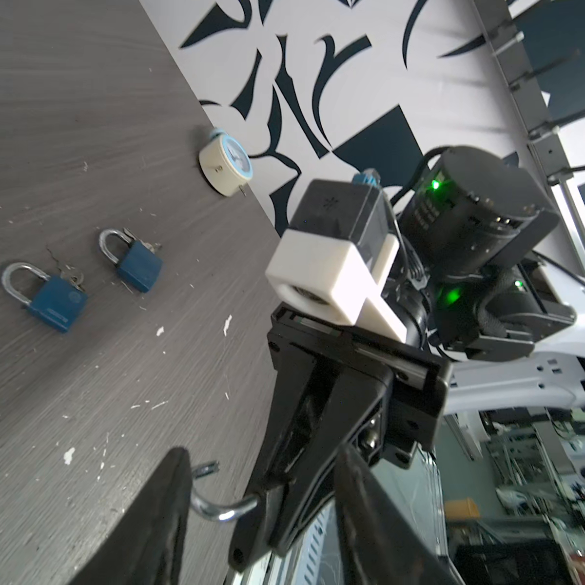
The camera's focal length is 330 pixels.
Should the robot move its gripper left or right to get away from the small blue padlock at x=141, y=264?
right
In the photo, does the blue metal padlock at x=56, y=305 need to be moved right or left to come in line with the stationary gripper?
right
